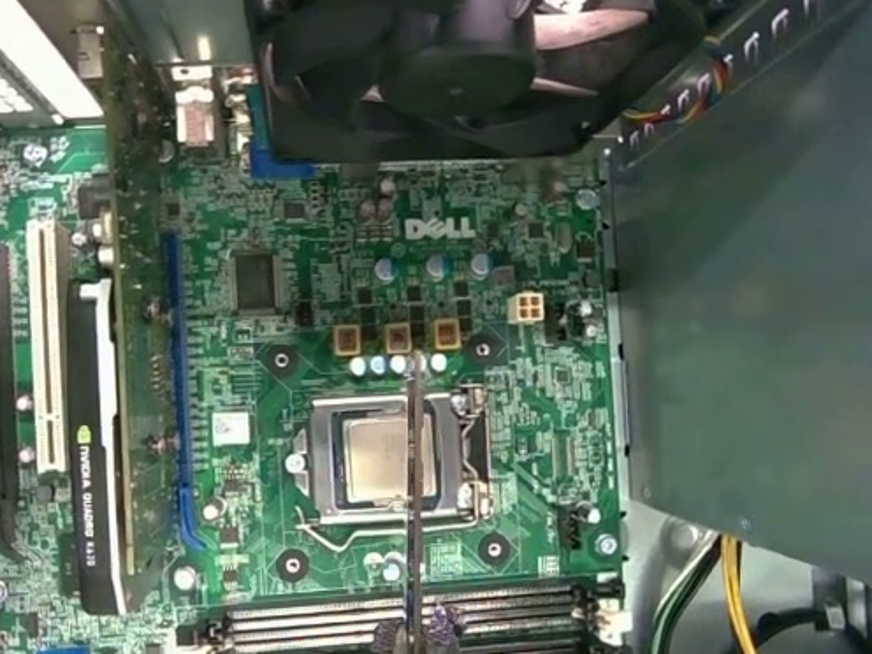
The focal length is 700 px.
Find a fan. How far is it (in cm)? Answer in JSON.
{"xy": [447, 53], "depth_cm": 15.0}
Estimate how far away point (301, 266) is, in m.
0.26
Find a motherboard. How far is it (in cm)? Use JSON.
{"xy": [188, 333], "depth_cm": 25.4}
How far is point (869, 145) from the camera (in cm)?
14.9
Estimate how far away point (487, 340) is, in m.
0.26
